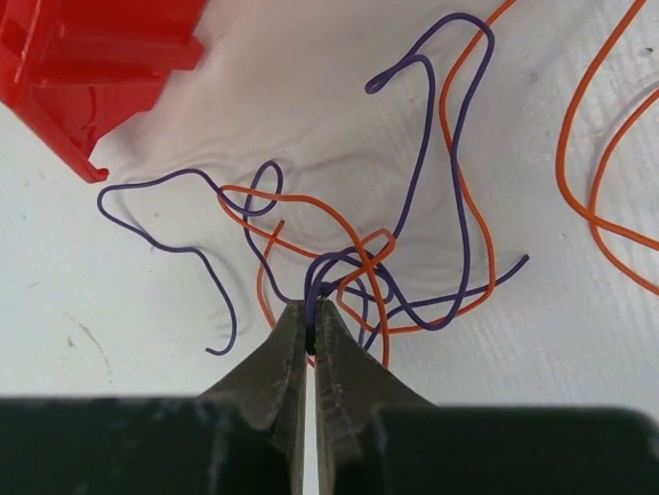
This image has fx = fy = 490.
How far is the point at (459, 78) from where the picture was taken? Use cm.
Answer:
~15.9 cm.
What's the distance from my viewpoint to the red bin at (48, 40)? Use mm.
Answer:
~116 mm.
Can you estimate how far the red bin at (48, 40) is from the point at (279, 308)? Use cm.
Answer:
~12.9 cm.
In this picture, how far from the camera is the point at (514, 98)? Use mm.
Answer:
~156 mm.
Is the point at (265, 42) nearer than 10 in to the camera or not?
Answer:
Yes.
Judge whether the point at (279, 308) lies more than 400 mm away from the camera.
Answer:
No.
